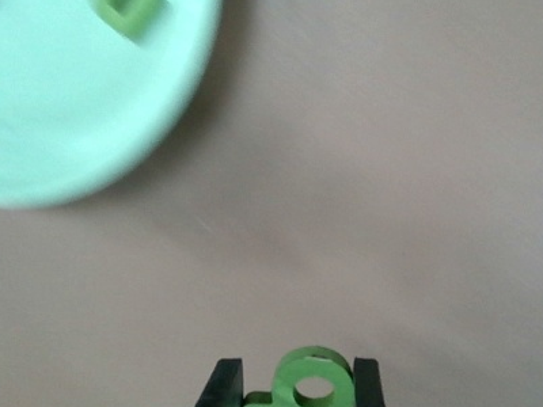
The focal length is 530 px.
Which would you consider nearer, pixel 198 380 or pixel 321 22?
pixel 321 22

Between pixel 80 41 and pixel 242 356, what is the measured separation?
6.27 inches

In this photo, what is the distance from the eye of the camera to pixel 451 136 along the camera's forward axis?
0.211 metres

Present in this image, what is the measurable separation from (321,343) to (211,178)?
9.0 cm

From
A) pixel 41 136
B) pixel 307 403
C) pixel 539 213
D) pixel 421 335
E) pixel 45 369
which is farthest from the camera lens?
pixel 45 369

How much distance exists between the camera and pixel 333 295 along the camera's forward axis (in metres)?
0.235

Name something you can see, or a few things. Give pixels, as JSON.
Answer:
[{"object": "green foam lowercase letter", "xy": [304, 395]}]

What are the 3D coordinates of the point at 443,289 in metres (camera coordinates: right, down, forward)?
(0.075, 0.038, 0.222)

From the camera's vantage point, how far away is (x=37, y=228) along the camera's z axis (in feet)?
0.872

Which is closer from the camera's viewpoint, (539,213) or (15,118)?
(539,213)

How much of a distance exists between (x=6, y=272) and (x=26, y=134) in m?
0.072

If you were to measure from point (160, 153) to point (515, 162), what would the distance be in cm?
15.3

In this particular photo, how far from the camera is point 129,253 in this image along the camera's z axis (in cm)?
25.6

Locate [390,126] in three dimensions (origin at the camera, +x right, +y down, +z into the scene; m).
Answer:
(0.050, -0.032, 0.216)

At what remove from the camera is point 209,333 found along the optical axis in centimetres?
25.3

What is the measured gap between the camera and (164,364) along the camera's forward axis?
262 mm

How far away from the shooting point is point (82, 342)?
0.271 metres

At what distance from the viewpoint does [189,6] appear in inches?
8.48
